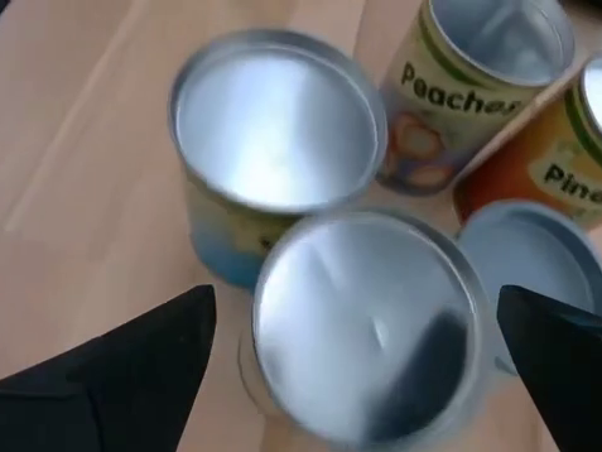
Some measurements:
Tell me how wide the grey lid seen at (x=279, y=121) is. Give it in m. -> About 0.068 m
